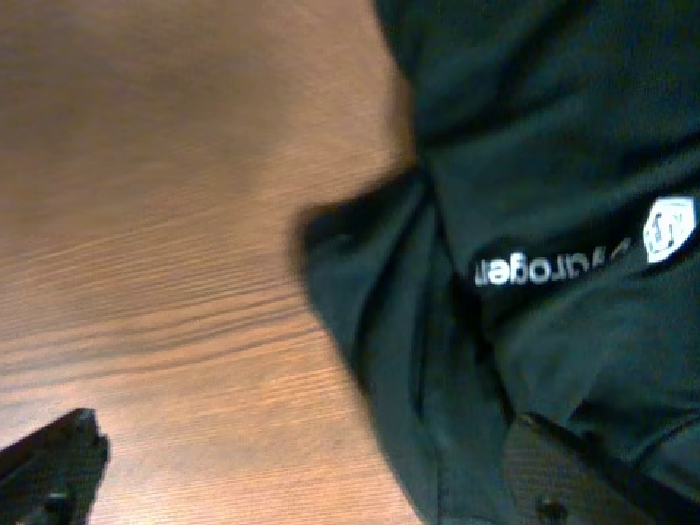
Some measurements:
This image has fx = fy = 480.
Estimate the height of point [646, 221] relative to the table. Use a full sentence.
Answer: Relative to the table, the height of point [646, 221] is 16 mm.
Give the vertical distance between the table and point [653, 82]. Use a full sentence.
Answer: Relative to the table, the height of point [653, 82] is 17 mm.
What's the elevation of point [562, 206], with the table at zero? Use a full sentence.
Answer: Measured up from the table, point [562, 206] is at 17 mm.
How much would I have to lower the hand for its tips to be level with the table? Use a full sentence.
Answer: The fingertips are 126 mm off the table.
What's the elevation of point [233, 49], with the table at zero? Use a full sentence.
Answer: Relative to the table, the height of point [233, 49] is 0 mm.
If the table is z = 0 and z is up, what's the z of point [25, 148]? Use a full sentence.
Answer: Measured up from the table, point [25, 148] is at 0 mm.
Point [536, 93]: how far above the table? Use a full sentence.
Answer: Measured up from the table, point [536, 93] is at 15 mm.
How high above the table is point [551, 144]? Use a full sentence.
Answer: Point [551, 144] is 18 mm above the table.
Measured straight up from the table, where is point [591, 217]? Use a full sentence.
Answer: Point [591, 217] is 16 mm above the table.
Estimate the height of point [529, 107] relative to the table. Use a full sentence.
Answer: Relative to the table, the height of point [529, 107] is 16 mm.
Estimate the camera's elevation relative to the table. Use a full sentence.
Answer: The camera is 214 mm above the table.
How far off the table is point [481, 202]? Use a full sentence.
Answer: Measured up from the table, point [481, 202] is at 18 mm.
